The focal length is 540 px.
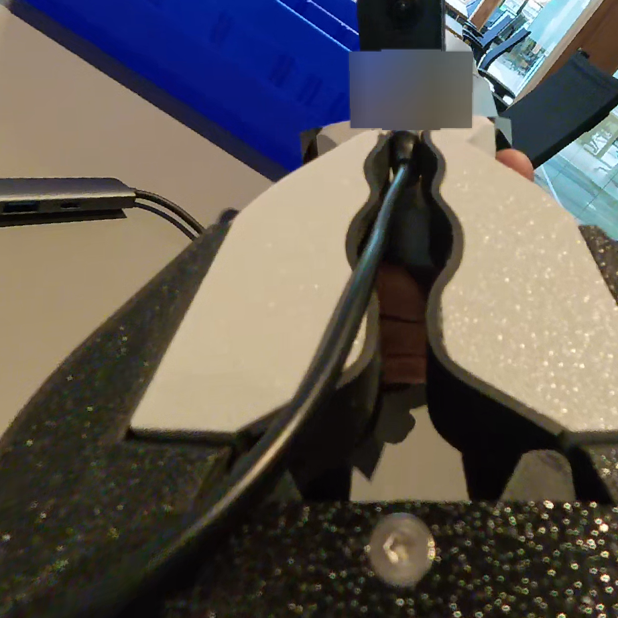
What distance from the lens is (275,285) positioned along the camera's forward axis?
0.287ft

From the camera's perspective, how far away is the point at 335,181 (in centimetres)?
10.6

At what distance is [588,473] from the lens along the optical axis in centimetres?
6.2

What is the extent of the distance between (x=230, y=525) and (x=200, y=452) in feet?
0.04

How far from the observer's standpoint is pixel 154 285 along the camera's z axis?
0.296 feet

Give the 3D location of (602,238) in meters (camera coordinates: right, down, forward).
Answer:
(0.051, -0.012, 0.086)

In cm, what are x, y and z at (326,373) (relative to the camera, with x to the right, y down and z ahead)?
(0.3, 0.7, 7.4)

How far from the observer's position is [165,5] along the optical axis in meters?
0.34

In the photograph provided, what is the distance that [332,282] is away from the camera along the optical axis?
8.6 centimetres

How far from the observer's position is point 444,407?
0.08 metres

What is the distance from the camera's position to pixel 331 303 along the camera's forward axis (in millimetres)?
83

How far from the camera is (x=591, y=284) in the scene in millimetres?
80

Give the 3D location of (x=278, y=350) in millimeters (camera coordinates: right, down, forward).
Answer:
(-3, 5, 79)
